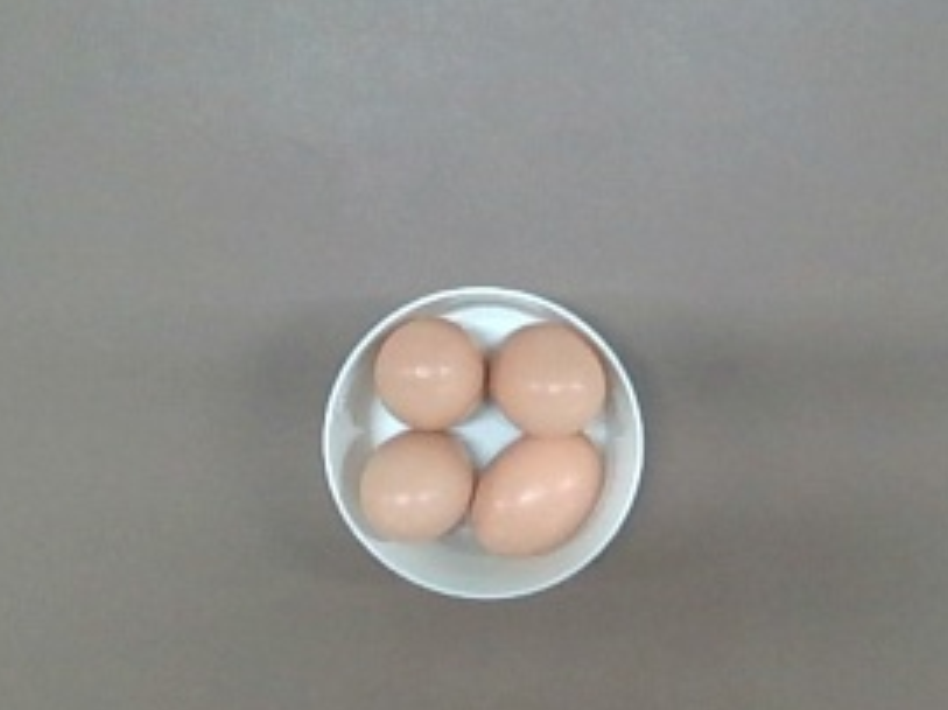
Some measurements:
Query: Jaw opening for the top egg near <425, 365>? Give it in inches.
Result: 1.5 in
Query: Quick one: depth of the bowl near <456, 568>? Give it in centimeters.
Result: 51.6 cm
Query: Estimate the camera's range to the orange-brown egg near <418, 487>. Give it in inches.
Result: 19.6 in
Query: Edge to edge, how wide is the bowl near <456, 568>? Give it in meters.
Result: 0.120 m
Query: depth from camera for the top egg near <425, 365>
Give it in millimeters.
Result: 493 mm
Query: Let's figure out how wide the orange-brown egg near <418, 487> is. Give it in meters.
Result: 0.041 m
